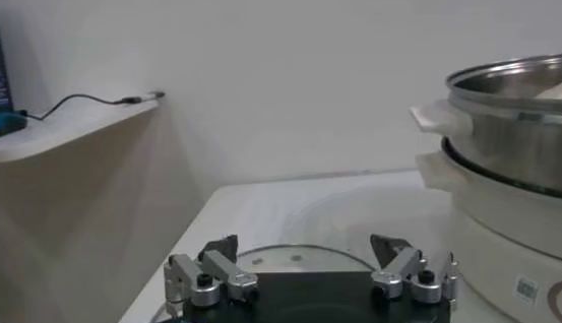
The spot at pixel 45,181 and the spot at pixel 424,31: which is further from the camera? -> spot at pixel 45,181
how far is it the steamer at 528,135 to the spot at pixel 56,113
In mm, please. Number only. -> 762
Depth check: which is nearer the camera, the steamer at 528,135 or the spot at pixel 183,92? -> steamer at 528,135
Check whether the distance from the camera to the spot at pixel 234,202 exceeds 900 millimeters. -> nope
i need the depth for the spot at pixel 56,113
In mm, please. Number only. -> 665
How far away from the viewer does the spot at pixel 177,120 sit (mm)? Number only. -> 737
Please verify whether the lens is less than 1000 millimeters from the spot at pixel 102,148. -> yep
